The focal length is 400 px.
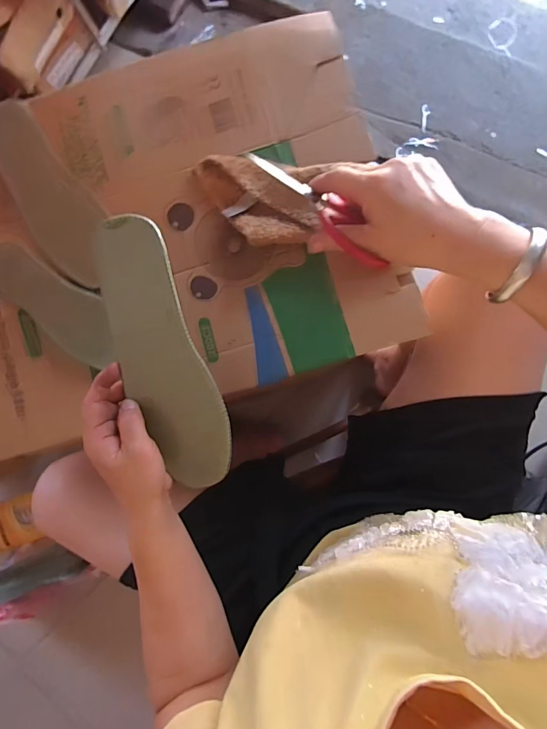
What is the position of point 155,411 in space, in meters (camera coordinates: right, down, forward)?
(-0.114, 0.046, 0.386)

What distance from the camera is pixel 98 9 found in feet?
2.70

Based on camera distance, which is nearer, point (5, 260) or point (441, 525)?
point (441, 525)

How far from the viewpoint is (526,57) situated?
3.843ft

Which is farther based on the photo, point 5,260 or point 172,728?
point 5,260

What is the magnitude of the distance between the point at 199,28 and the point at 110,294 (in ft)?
3.39

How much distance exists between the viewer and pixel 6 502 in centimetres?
87.1

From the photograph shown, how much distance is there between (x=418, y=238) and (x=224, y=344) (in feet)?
0.80

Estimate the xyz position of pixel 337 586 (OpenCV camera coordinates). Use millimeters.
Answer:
(47, 163, 295)

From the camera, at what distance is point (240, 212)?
0.45 m

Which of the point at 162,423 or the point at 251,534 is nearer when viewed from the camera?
the point at 162,423

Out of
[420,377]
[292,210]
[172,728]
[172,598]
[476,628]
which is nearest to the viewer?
[476,628]

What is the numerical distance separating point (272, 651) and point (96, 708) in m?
0.95

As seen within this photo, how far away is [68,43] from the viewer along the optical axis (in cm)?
81.9

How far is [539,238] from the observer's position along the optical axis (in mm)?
282

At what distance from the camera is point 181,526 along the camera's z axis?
39.7 centimetres

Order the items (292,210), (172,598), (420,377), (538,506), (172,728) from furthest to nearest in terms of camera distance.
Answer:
(538,506) → (420,377) → (292,210) → (172,598) → (172,728)

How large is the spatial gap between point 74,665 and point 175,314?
1.00m

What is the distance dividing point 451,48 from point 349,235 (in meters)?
1.02

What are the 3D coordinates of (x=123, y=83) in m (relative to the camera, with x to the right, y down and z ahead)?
(-0.181, -0.338, 0.482)

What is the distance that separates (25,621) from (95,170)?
0.99 meters

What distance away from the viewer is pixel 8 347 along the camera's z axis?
46.8 cm

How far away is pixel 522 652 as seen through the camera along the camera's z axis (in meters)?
0.20
